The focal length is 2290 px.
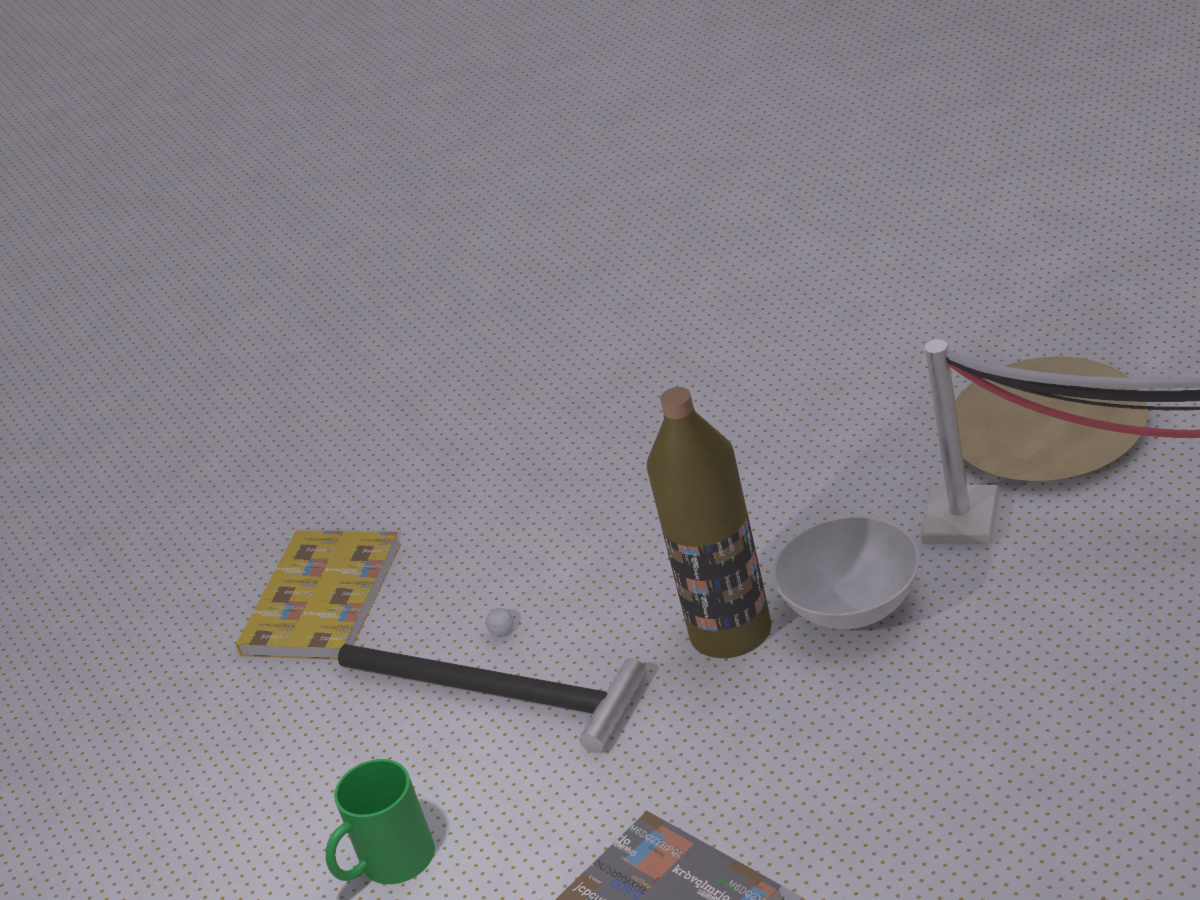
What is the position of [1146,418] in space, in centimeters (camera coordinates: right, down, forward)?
(59.7, -3.4, 249.7)

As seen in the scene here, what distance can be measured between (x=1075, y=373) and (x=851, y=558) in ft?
1.246

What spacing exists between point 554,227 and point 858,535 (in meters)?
0.845

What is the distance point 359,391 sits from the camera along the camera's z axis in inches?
113.37

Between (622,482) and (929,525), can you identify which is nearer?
(929,525)

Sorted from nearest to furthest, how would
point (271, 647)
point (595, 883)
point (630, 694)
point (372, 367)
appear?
1. point (595, 883)
2. point (630, 694)
3. point (271, 647)
4. point (372, 367)

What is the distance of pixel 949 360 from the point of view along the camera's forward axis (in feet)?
7.599

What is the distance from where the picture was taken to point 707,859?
2.130m

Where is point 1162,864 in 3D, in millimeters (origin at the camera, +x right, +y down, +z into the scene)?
(502, 370, 2041)

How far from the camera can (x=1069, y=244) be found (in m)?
2.810

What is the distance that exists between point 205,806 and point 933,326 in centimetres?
103.0

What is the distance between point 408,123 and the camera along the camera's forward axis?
3.398 meters

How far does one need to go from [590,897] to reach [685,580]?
35.4cm

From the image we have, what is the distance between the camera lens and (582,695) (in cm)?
233.0

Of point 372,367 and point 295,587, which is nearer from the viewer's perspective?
point 295,587

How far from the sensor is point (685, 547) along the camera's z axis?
227.7 cm

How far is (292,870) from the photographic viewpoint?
2.257 metres
